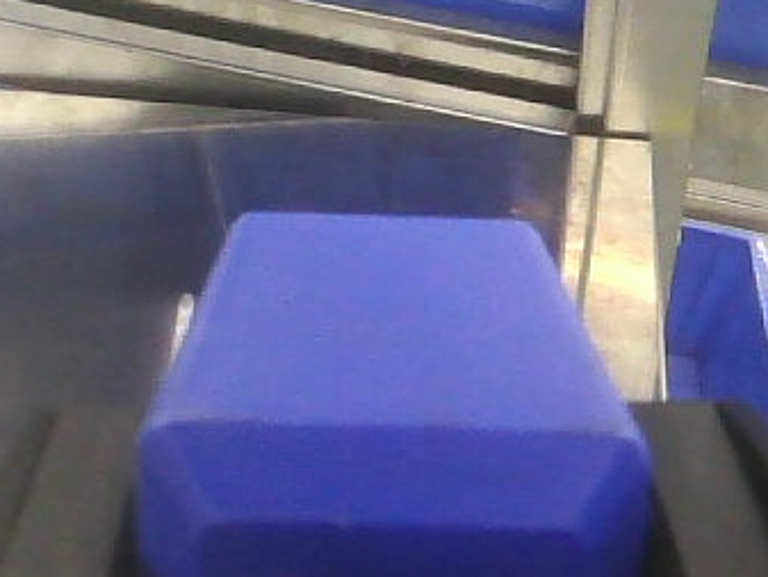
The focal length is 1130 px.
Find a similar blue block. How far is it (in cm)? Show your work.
Position in the image: (395, 473)
Edges: (142, 486), (648, 486)
Span in the image = 648 - 142 = 506 px
True span ~ 4.2 cm
Depth = focal length * true span / span in the image = 1130 * 4.2 / 506 = 9.4 cm
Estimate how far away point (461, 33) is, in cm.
64.7
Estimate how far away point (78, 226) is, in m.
0.543
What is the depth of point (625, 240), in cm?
53.4
